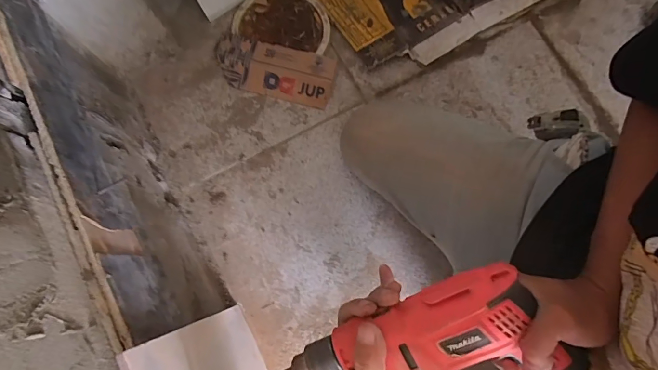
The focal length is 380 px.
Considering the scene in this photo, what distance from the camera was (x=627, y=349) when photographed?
291 mm

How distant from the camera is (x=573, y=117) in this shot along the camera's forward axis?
49.5 centimetres

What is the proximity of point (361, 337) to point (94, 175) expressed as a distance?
0.333 metres

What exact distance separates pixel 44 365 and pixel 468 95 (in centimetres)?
76.2

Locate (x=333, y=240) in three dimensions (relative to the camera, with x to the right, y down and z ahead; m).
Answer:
(0.008, 0.103, 0.714)

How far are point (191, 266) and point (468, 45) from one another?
2.234 feet

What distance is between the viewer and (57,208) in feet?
1.175

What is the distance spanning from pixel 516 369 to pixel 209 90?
694 millimetres

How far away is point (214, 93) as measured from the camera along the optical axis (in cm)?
77.3

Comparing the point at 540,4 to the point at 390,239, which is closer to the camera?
the point at 390,239

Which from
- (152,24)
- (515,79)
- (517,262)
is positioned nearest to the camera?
(517,262)

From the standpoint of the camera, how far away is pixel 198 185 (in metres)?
0.735

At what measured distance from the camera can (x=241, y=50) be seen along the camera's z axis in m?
0.782

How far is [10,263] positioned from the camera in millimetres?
278

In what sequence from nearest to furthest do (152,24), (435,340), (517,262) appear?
1. (435,340)
2. (517,262)
3. (152,24)

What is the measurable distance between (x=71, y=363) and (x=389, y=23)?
0.766 m

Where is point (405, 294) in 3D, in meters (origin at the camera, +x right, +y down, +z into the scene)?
(0.139, 0.198, 0.699)

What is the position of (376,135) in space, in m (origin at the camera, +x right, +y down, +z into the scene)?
(0.075, -0.078, 0.603)

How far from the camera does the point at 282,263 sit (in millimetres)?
702

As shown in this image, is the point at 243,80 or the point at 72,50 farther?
the point at 243,80

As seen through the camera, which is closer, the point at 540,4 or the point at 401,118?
the point at 401,118

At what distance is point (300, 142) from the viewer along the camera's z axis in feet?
2.466

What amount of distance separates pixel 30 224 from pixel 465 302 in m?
0.361
